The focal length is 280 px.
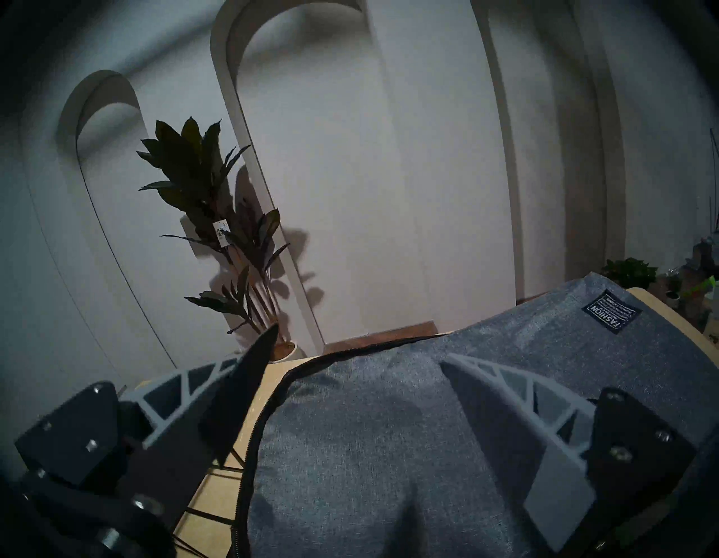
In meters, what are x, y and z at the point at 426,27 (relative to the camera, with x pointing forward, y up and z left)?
(1.082, 1.170, -0.329)

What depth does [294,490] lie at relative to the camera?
0.655ft

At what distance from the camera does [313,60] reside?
1.309 meters

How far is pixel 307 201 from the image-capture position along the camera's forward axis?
5.250 feet

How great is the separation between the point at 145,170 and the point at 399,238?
5.407ft

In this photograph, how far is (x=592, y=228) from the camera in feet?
5.182

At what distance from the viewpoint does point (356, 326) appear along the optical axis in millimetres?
1915

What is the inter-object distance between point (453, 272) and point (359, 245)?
0.582 meters

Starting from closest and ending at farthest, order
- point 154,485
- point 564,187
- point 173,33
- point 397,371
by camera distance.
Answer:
point 154,485, point 397,371, point 173,33, point 564,187

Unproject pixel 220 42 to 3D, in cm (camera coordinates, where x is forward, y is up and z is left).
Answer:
(119.6, 124.1, 70.8)

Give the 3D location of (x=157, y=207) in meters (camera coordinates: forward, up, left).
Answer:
(1.603, 0.456, 1.265)

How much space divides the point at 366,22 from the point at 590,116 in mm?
1401

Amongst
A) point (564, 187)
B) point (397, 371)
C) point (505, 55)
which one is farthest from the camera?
point (564, 187)

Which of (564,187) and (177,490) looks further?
(564,187)

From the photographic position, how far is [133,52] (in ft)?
3.580

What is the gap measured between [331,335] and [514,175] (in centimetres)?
155.5

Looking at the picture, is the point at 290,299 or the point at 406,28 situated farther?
the point at 290,299

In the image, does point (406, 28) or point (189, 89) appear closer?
point (406, 28)

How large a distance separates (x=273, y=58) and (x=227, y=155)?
62.9 cm

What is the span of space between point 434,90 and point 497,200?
0.638 metres

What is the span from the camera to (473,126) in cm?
125.0

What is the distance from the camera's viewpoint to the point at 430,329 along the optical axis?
183.8 centimetres

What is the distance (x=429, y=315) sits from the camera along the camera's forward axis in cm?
186.8
